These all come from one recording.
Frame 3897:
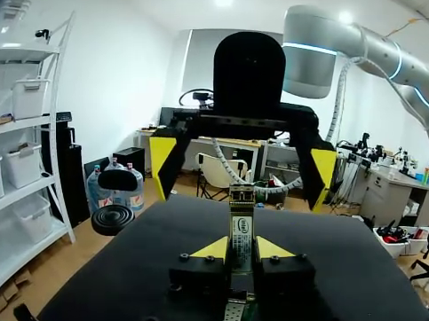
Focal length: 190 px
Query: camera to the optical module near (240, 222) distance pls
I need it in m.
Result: 0.1 m.
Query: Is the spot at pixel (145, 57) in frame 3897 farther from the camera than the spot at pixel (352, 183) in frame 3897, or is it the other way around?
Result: The spot at pixel (145, 57) in frame 3897.
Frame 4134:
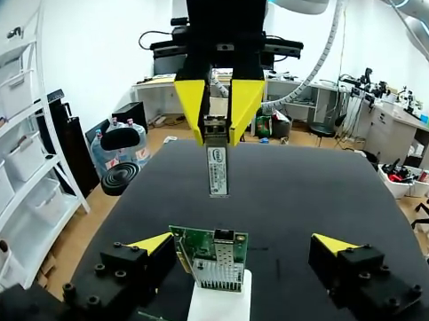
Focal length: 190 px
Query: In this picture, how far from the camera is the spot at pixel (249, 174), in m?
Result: 0.4 m.
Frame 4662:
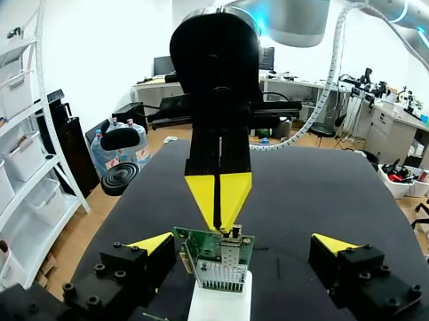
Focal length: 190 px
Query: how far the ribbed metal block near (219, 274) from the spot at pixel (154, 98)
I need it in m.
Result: 3.2 m.
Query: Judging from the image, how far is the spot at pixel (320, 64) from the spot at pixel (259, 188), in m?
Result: 2.8 m.
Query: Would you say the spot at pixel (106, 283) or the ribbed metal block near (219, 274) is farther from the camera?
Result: The ribbed metal block near (219, 274).
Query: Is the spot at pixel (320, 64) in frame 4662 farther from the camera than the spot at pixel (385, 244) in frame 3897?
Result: Yes.
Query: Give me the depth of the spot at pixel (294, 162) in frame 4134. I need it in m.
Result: 0.5 m.
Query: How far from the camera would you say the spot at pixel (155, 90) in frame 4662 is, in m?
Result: 3.0 m.
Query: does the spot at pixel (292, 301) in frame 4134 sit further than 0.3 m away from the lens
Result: No.
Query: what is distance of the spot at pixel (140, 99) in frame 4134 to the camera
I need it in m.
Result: 2.7 m.
